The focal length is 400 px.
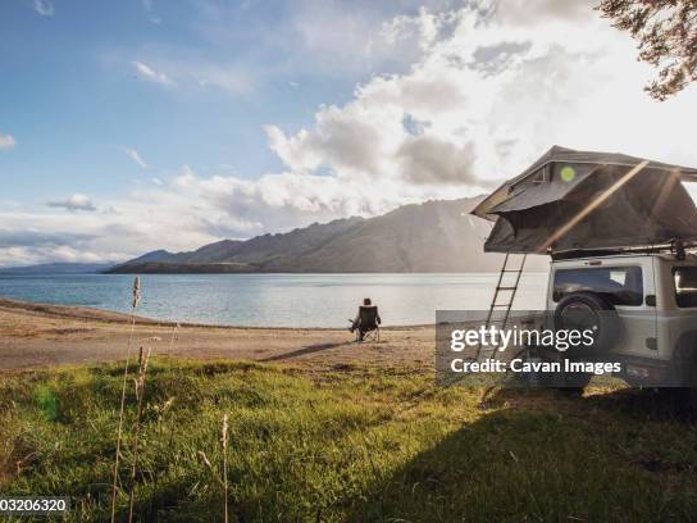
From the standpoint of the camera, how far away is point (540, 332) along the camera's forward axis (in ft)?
24.5

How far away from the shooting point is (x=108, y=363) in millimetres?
10698

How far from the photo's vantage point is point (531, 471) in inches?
162

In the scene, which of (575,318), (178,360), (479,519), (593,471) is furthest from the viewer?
(178,360)

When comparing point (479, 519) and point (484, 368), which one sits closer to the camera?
point (479, 519)

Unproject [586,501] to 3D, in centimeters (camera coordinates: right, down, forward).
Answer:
(216, 218, 351)

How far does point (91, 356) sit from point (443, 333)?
14911mm

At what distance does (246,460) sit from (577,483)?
350cm

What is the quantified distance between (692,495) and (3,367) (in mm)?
14791

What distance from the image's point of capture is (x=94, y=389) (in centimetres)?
789

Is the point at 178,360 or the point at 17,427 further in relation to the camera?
the point at 178,360

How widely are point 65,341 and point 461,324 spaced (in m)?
19.0

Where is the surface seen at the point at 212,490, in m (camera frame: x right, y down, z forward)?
(-1.36, 2.29, 4.04)

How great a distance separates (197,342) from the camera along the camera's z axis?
17.3 meters

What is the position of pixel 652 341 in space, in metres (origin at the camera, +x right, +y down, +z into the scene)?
(4.51, 1.19, 5.68)

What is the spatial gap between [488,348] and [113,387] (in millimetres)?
11717

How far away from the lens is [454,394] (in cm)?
777

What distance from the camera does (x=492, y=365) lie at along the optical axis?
35.3 feet

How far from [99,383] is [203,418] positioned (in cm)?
347

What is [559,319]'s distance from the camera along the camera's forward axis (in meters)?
6.64

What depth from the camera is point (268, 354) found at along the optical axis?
14285mm

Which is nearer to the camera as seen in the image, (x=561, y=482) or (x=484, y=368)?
(x=561, y=482)

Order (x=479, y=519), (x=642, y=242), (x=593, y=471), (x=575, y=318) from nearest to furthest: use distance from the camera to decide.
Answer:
(x=479, y=519) < (x=593, y=471) < (x=575, y=318) < (x=642, y=242)
